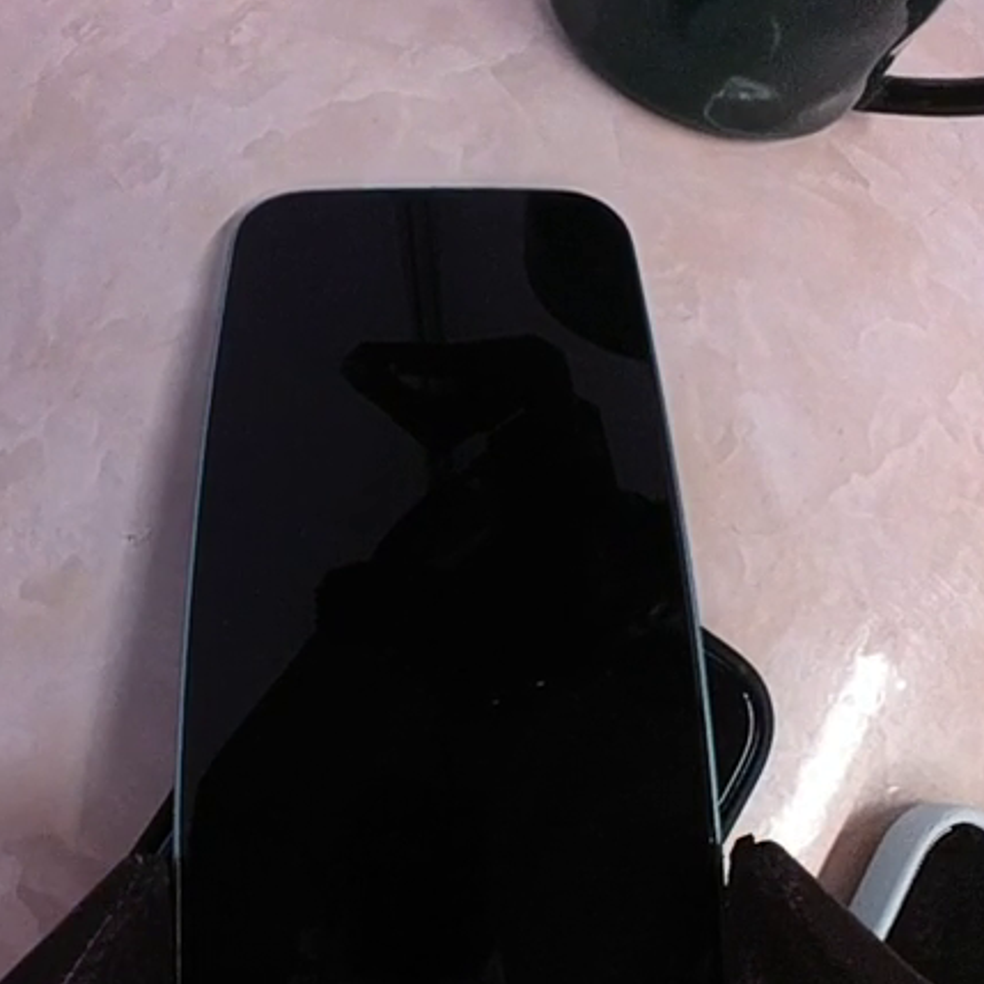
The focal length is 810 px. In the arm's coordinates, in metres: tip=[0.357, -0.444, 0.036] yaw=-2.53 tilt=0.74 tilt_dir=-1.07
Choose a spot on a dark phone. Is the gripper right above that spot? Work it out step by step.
Dark phone: pixel (448, 838)
Where the gripper would land: (448, 898)
Offset right in the image ~ 0.000 m
Offset up in the image ~ 0.007 m
Image right, in the arm's axes = (cos(yaw), sin(yaw)) = (cos(-2.53), sin(-2.53)) = (-0.819, -0.574)
Image up, in the arm's axes = (-sin(yaw), cos(yaw)) = (0.574, -0.819)
Move = offset right * image right + offset up * image up = 0.000 * (-0.819, -0.574) + 0.007 * (0.574, -0.819) = (0.004, -0.006) m
Goal = tip + move = (0.357, -0.444) + (0.004, -0.006) = (0.361, -0.450) m
Length of the move = sqrt(0.004**2 + (-0.006)**2) = 0.007 m
Lined up (within 0.02 m)? 0.007 < 0.02, so yes
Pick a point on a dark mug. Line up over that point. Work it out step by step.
Dark mug: pixel (735, 37)
Where the gripper would land: (448, 898)
Offset right in the image ~ 0.058 m
Offset up in the image ~ 0.142 m
Image right, in the arm's axes = (cos(yaw), sin(yaw)) = (cos(-2.53), sin(-2.53)) = (-0.819, -0.574)
Image up, in the arm's axes = (-sin(yaw), cos(yaw)) = (0.574, -0.819)
Move = offset right * image right + offset up * image up = 0.058 * (-0.819, -0.574) + 0.142 * (0.574, -0.819) = (0.034, -0.150) m
Goal = tip + move = (0.357, -0.444) + (0.034, -0.150) = (0.391, -0.594) m
Length of the move = sqrt(0.034**2 + (-0.150)**2) = 0.154 m
Lined up before the move (within 0.02 m)? 0.154 >= 0.02, so no
